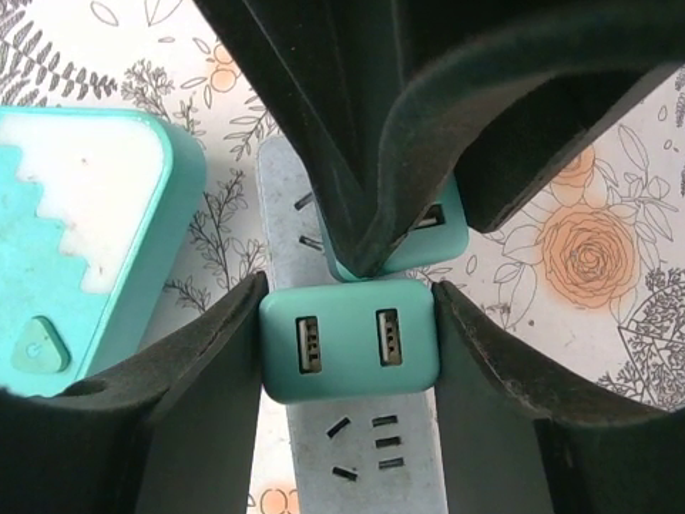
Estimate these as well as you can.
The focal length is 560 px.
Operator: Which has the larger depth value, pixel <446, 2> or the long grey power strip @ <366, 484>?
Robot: the long grey power strip @ <366, 484>
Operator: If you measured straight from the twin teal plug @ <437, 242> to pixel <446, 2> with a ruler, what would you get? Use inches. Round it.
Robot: 3 in
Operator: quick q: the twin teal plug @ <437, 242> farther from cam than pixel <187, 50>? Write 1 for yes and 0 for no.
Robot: 0
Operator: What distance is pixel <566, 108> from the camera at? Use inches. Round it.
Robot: 4 in
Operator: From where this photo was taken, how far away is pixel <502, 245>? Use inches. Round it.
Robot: 8 in
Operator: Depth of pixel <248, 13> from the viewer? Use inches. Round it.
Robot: 4 in
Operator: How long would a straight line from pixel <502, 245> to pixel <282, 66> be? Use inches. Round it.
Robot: 5 in
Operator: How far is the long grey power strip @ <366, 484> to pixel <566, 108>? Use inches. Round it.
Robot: 4 in
